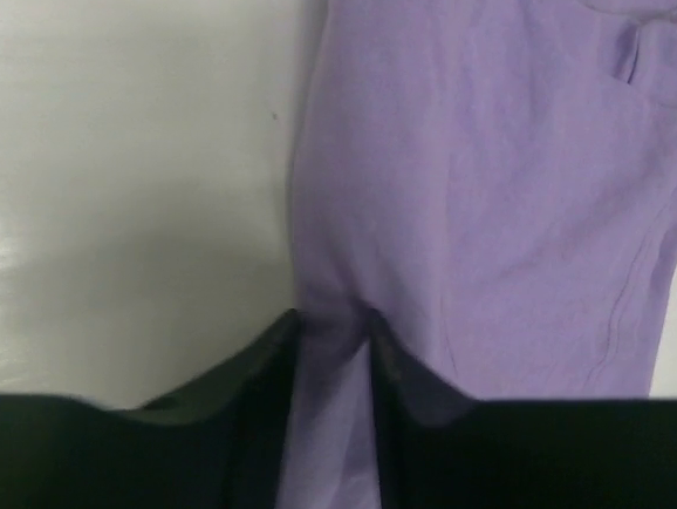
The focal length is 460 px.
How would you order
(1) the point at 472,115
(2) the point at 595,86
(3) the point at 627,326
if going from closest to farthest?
(1) the point at 472,115 < (2) the point at 595,86 < (3) the point at 627,326

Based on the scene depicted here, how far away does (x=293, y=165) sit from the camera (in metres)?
0.141

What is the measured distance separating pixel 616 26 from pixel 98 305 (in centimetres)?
23.7

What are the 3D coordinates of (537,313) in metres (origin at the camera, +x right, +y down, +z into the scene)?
(0.089, 0.027, 0.203)

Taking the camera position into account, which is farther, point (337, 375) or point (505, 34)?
point (505, 34)

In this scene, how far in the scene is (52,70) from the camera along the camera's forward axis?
10.9cm

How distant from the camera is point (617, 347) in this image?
0.808ft

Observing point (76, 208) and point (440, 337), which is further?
point (440, 337)

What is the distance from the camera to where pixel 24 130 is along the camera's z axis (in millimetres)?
107

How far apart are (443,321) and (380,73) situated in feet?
0.298

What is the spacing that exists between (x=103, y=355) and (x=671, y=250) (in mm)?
290

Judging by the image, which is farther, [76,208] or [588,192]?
[588,192]

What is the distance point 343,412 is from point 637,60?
210 mm

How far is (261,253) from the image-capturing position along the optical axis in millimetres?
140

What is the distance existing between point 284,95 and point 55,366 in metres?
0.096

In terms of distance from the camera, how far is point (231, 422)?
0.067 meters

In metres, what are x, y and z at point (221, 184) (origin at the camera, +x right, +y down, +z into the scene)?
(-0.033, -0.020, 0.132)

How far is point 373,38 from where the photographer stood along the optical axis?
5.30 inches

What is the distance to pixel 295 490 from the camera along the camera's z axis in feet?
0.485

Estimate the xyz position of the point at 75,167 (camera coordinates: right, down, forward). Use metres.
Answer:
(-0.064, -0.021, 0.113)

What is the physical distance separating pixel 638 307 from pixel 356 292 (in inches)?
7.68

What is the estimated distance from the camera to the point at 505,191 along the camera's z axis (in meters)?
0.182

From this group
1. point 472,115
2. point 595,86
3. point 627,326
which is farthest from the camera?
point 627,326
